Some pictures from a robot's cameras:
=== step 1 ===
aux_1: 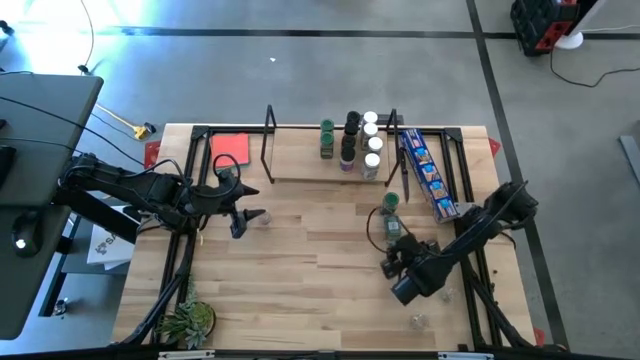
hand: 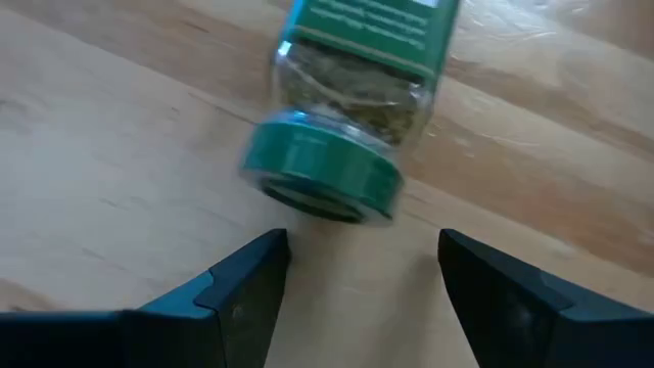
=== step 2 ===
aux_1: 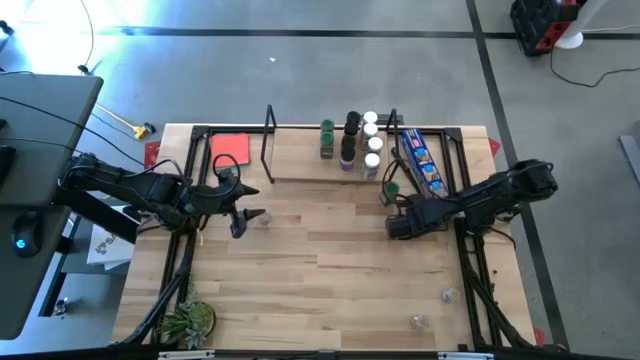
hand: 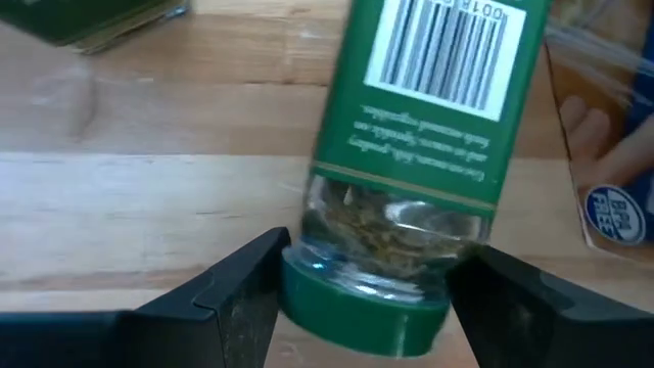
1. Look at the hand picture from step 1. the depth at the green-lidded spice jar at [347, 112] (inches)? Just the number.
3.2
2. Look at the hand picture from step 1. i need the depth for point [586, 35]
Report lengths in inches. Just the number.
5.4
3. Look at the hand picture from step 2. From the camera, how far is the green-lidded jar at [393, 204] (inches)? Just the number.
2.6
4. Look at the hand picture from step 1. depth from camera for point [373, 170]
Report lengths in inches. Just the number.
3.0
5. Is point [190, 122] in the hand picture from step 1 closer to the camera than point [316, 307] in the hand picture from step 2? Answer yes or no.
no
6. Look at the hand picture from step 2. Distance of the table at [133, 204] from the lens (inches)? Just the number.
4.1
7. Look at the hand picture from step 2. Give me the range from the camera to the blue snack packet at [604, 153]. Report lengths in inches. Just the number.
4.1
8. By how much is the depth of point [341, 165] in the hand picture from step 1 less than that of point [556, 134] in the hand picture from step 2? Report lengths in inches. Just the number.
1.6
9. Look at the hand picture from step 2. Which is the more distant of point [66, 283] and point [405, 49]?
point [66, 283]
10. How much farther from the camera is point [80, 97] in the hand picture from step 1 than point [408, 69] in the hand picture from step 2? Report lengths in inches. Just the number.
2.1
